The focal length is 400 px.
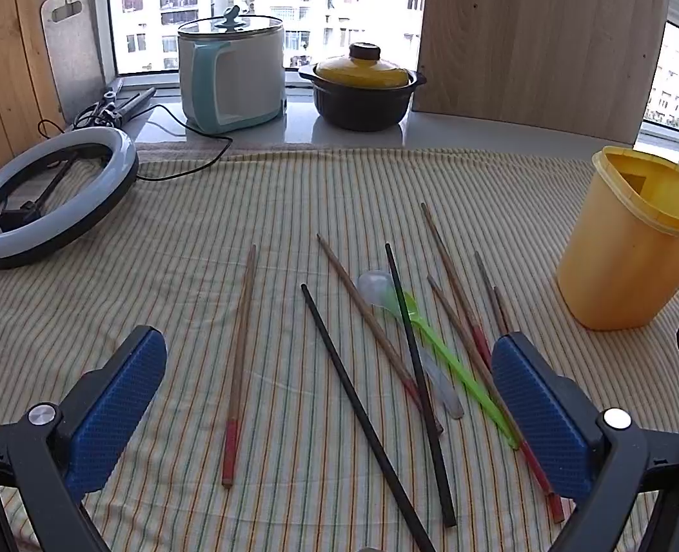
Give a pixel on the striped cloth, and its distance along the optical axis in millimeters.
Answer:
(259,198), 425 millimeters

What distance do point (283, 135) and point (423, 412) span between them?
434 mm

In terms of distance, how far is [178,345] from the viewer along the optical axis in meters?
0.286

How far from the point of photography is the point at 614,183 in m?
0.251

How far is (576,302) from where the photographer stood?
326 millimetres

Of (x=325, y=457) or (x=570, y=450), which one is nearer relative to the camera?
(x=570, y=450)

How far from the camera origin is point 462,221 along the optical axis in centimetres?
42.3

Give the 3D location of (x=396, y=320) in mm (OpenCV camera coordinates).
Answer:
(47, 37, 325)

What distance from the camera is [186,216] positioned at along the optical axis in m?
0.393

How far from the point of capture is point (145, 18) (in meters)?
0.584

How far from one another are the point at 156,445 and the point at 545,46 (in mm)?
785

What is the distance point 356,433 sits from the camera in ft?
0.835

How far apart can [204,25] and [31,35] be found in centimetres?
28.9

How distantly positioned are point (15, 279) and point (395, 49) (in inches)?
28.29

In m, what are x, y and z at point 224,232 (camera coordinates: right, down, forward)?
(-0.114, -0.042, 0.382)

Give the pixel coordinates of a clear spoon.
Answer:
(374, 285)

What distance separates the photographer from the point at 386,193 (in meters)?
0.450

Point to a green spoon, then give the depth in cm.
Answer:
(452,361), 29.2 cm

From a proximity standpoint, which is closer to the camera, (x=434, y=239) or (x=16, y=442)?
(x=16, y=442)

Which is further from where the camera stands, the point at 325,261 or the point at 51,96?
the point at 51,96
